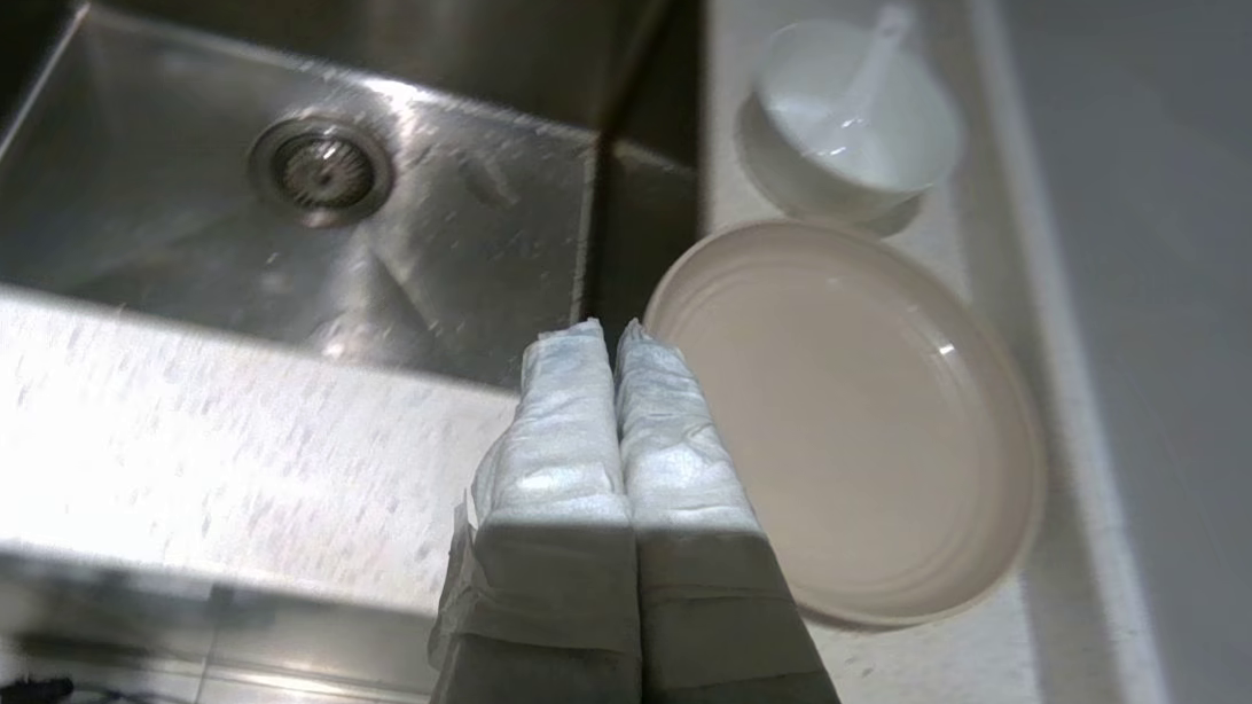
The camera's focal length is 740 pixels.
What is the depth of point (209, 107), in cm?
62.1
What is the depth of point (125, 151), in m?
0.592
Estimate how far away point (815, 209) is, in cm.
39.5
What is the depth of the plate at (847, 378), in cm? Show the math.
Real span: about 19.5 cm
Edge pixels: (760, 221), (972, 602)
Span in the image = sqrt((972 - 760)^2 + (602 - 221)^2) = 436 px
Distance from the camera = focal length * real span / span in the image = 740 * 19.5 / 436 = 33.1 cm
